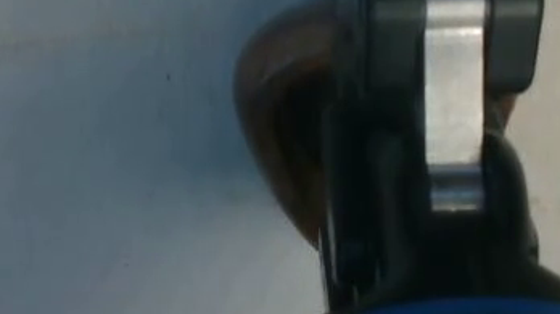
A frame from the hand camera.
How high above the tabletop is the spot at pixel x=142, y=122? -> Its height is 0 cm.
